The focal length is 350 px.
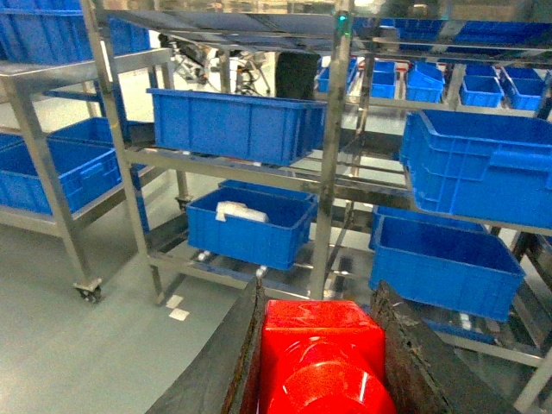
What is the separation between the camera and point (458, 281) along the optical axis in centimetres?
105.9

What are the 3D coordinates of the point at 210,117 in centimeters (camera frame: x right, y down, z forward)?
(-20.2, -28.3, 100.0)

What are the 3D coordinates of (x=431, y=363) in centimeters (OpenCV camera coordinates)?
(3.0, 3.0, 6.9)

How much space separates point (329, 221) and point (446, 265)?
16.04 inches

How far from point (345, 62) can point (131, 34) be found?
1127 millimetres

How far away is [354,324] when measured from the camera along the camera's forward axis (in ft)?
0.280

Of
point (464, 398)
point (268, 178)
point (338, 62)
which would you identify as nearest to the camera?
point (464, 398)

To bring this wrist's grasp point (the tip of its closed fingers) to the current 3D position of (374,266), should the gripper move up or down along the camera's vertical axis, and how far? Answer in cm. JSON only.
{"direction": "down", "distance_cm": 14.6}

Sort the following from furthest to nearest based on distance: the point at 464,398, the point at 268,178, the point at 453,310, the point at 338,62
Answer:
the point at 453,310 → the point at 268,178 → the point at 338,62 → the point at 464,398

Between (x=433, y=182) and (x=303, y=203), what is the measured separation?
77.0 centimetres

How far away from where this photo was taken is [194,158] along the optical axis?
103.5 centimetres

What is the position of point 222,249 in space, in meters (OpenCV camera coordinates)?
(-0.216, 0.129, 1.300)

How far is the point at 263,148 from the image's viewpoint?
3.244 ft

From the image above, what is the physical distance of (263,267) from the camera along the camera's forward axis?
1.256 m

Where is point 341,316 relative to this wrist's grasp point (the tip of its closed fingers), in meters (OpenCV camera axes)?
(0.007, 0.004, -0.010)

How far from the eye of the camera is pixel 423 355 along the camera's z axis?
70 millimetres

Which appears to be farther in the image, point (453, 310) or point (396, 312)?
point (453, 310)

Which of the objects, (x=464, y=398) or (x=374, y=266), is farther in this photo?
(x=374, y=266)

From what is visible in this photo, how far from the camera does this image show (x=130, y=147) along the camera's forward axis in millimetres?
1088

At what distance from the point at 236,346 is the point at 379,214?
1.406 meters

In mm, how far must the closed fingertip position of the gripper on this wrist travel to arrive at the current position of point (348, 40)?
769

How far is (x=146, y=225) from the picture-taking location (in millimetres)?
1248

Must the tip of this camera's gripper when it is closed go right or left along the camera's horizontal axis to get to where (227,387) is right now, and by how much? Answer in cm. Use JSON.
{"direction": "left", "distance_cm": 1.9}

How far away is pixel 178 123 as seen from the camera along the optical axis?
1046 millimetres

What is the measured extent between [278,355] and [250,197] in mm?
1444

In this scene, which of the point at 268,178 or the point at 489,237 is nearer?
the point at 268,178

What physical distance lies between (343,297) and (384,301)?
1432mm
